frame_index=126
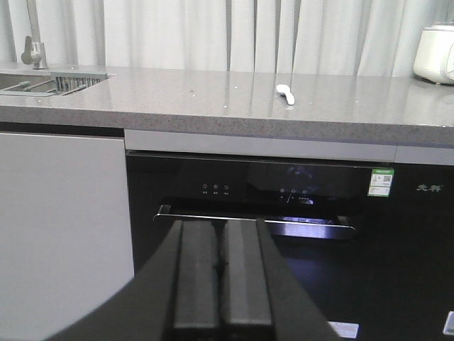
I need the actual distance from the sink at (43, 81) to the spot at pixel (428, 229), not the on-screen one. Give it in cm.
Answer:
124.0 cm
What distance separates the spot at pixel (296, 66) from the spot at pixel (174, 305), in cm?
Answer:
131.9 cm
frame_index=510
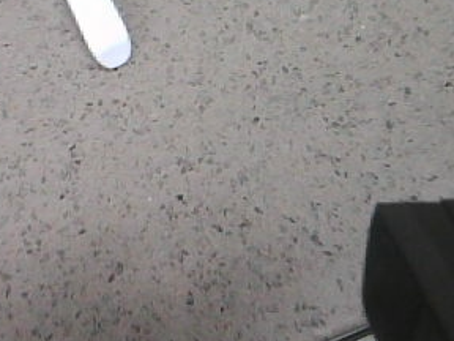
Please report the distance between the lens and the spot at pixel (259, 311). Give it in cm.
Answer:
28.9 cm
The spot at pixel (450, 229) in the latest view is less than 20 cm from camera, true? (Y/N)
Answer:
Y
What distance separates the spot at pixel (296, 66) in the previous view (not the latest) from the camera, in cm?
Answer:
130.7 cm
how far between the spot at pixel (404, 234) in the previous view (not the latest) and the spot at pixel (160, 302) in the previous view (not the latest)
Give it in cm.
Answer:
87.7 cm
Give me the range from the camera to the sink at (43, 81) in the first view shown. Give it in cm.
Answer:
122.5 cm
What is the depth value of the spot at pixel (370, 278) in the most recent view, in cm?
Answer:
11.6 cm
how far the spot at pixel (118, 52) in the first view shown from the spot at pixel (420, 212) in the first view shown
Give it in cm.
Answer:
114.8 cm
